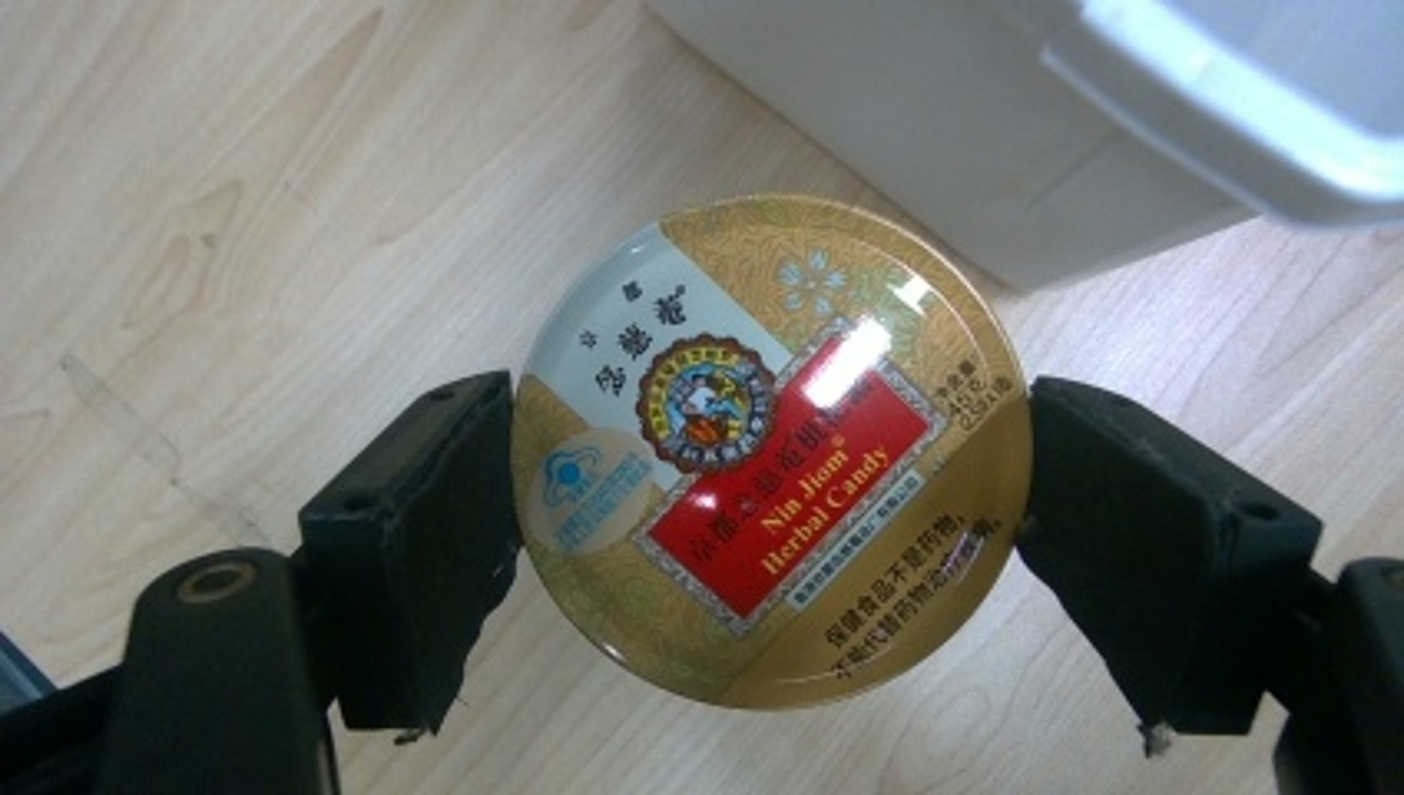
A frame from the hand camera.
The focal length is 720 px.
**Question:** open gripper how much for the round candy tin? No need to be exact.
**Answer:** 0.06 m

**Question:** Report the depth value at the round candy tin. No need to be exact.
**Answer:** 0.09 m

